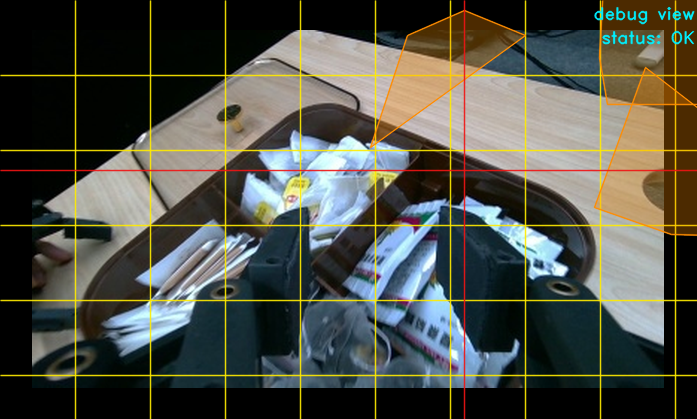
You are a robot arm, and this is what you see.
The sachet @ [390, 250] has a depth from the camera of 21.9 centimeters.
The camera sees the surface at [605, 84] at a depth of 120.9 centimeters.
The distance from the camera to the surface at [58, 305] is 31.4 centimeters.
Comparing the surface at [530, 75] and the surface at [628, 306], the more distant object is the surface at [530, 75].
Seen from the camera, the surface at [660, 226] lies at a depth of 22.7 centimeters.
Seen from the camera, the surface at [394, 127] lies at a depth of 25.9 centimeters.
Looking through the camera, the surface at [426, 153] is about 24.5 centimeters away.
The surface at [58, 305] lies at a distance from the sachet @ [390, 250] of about 33.2 centimeters.
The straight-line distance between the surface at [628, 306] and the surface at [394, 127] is 19.6 centimeters.
